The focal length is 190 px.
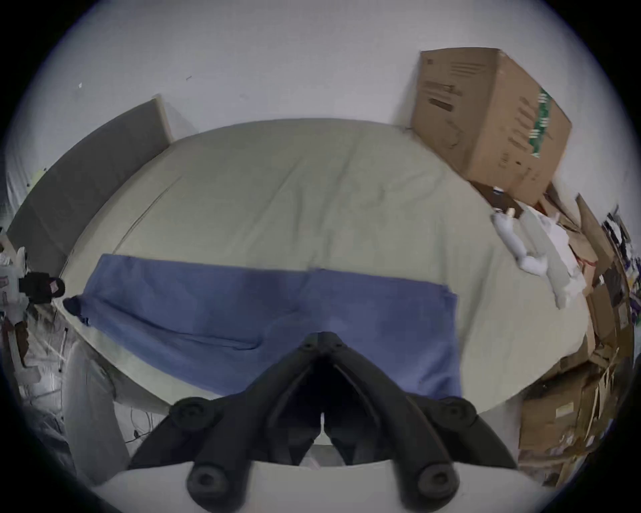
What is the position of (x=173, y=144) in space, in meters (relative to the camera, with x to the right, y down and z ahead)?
(-0.926, -0.711, 0.819)

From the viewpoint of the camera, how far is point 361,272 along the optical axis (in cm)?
27.7

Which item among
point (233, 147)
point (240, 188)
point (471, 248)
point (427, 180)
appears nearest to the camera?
point (471, 248)

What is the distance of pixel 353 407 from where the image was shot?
0.062 m

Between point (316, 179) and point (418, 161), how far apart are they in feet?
1.307

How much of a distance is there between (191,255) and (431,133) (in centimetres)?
102.8

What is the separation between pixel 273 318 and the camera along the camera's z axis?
22.8cm

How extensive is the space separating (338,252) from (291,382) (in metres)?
0.245

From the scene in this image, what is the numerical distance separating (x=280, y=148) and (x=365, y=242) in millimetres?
474

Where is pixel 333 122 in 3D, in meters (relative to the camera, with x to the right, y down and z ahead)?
(0.064, -0.683, 0.807)

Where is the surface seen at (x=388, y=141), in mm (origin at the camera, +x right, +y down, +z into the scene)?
(280, -475, 656)

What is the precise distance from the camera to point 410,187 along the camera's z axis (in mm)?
430

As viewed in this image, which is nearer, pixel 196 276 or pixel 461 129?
pixel 196 276

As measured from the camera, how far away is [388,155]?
0.555 meters

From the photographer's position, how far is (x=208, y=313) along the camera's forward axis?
0.229 m

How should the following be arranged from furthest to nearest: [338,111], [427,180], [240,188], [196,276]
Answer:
[338,111]
[427,180]
[240,188]
[196,276]

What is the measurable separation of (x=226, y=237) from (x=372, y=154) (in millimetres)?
507

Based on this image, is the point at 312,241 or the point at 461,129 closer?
the point at 312,241

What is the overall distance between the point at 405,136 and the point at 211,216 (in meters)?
0.898

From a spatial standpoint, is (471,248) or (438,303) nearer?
(438,303)

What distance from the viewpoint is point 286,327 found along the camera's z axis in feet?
0.719

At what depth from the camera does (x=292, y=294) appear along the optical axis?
0.823 ft

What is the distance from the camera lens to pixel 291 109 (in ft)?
2.725
